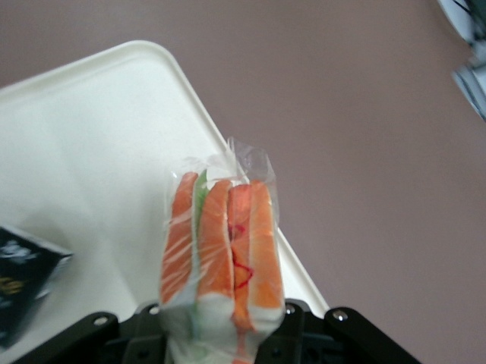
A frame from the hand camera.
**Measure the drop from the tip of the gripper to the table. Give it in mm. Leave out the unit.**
127

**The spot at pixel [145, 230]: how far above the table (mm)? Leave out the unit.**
0

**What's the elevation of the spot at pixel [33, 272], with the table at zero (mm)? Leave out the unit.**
47

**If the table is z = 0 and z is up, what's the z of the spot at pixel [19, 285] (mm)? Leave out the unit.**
48

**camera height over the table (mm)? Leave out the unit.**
286

